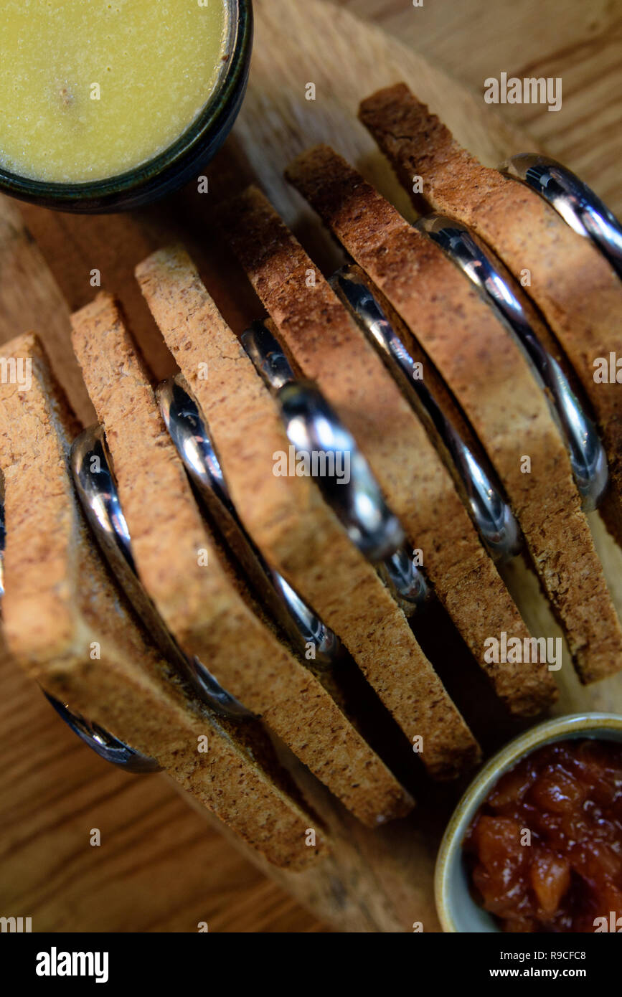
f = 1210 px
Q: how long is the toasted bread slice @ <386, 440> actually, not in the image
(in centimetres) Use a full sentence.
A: The length of the toasted bread slice @ <386, 440> is about 11.0 cm.
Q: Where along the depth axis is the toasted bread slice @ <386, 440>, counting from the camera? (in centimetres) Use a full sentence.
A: Measured from the camera, the toasted bread slice @ <386, 440> is 21.6 cm away.
